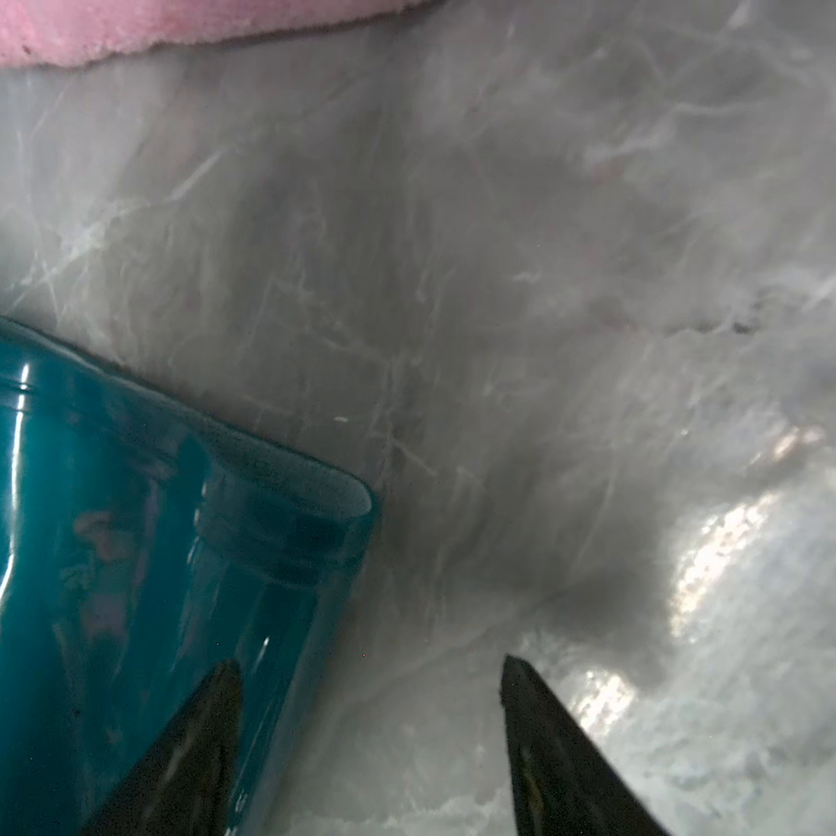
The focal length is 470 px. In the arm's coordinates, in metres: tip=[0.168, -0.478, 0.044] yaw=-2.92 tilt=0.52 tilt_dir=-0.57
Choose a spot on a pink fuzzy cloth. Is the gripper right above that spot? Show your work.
Pink fuzzy cloth: at (64, 33)
Where the gripper would land: (424, 612)
Gap right in the image ≈ -0.098 m
Gap up in the image ≈ 0.146 m
Image right, in the arm's axes = (cos(yaw), sin(yaw)) = (cos(-2.92), sin(-2.92)) = (-0.976, -0.220)
Image up, in the arm's axes = (-sin(yaw), cos(yaw)) = (0.220, -0.976)
Move = gap right × image right + gap up × image up = -0.098 × (-0.976, -0.220) + 0.146 × (0.220, -0.976) = (0.128, -0.121) m
Target = tip + move = (0.168, -0.478) + (0.128, -0.121) = (0.296, -0.599) m
Length of the move = √(0.128² + (-0.121)²) = 0.176 m
Lined up (within 0.02 m)? 0.176 ≥ 0.02, so no
